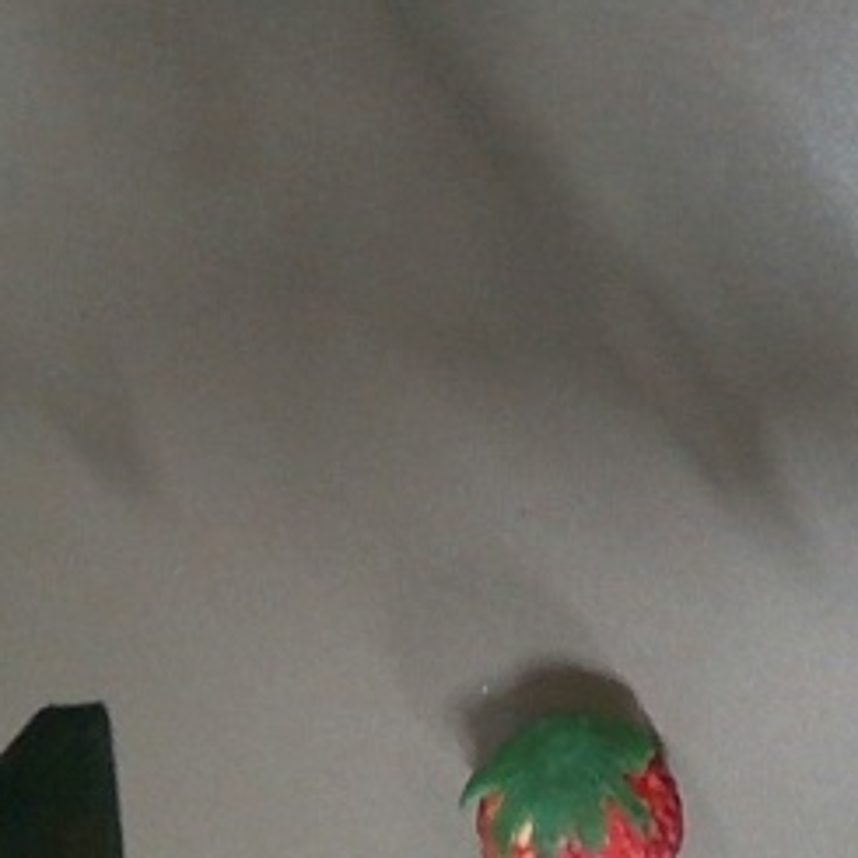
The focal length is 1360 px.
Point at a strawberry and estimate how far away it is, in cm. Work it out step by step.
Position in the image: (579, 824)
Edges: (485, 857), (678, 793)
Span in the image = √((678 − 485)² + (857 − 793)²) = 203 px
Physical span ≈ 2.8 cm
Depth = focal length × physical span / span in the image = 1360 × 2.8 / 203 = 18.8 cm
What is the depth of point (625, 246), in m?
0.19
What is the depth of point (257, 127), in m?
0.19
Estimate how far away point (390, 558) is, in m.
0.20
